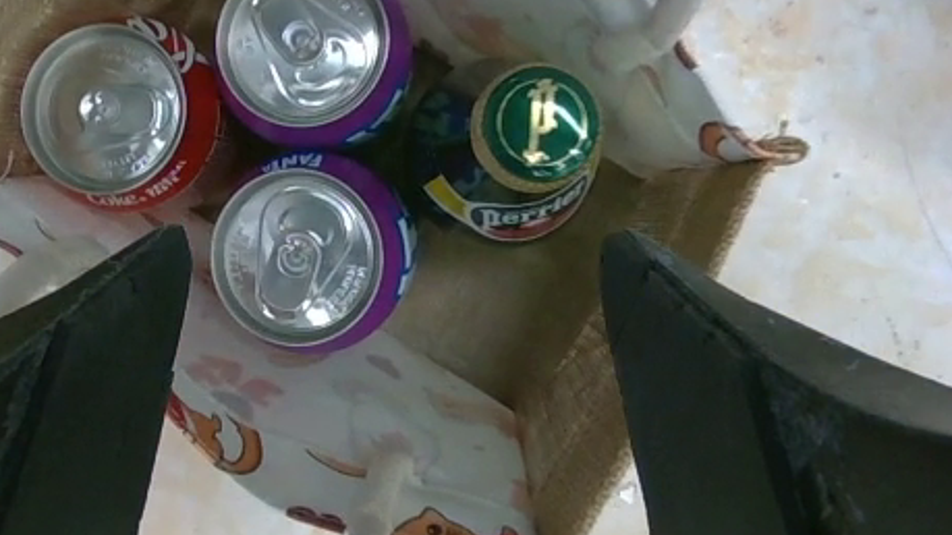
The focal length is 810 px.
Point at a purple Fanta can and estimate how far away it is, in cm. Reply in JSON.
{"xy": [312, 27], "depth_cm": 25.2}
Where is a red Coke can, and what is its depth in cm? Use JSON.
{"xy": [119, 100], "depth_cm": 25.3}
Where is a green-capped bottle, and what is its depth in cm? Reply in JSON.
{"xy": [507, 135], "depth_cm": 17.4}
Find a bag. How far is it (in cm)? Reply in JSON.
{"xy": [465, 436], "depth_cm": 28.3}
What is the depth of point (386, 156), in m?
0.286
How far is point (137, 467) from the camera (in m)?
0.122
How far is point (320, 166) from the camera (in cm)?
25.2
